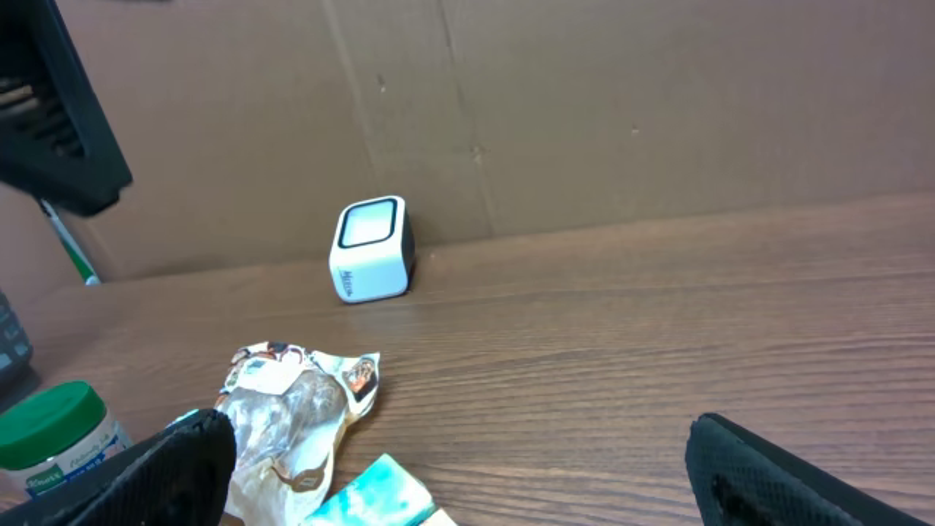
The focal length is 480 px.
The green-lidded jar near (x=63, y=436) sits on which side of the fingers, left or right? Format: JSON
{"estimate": "left"}
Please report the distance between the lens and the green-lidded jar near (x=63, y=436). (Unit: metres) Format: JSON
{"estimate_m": 0.329}
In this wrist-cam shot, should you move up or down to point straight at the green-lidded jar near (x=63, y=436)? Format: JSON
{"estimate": "down"}
